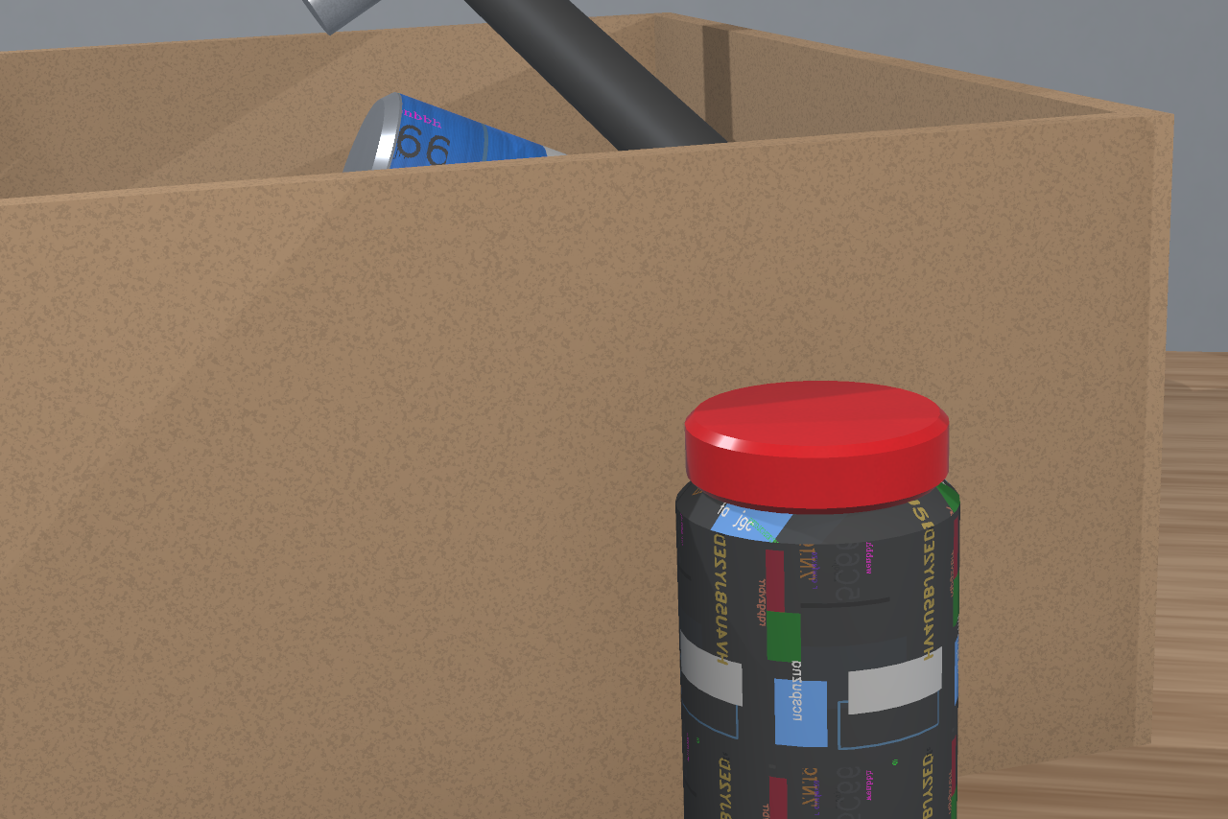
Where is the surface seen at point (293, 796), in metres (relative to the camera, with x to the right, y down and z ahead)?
(-0.076, 0.092, 0.488)

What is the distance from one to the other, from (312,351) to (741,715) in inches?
4.94

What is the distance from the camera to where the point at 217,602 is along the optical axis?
47.1cm

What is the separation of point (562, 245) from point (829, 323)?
0.232ft

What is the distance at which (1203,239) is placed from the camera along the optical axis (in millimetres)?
3239

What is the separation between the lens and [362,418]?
0.470 metres

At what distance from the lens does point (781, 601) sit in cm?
43.2

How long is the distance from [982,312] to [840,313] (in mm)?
38

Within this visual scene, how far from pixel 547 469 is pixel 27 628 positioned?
12.3cm

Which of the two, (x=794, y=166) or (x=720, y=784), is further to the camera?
(x=794, y=166)

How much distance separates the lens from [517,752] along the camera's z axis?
0.502 meters

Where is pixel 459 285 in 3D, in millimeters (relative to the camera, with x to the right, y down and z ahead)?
(-35, -28, 469)

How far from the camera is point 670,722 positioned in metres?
0.512

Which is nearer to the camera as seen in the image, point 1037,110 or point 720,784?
point 720,784

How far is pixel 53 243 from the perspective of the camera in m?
0.441

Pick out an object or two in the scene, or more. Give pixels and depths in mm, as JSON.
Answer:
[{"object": "jar", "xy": [818, 605], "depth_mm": 431}]

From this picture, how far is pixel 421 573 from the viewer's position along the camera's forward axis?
1.586ft

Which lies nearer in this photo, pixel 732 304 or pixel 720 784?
pixel 720 784
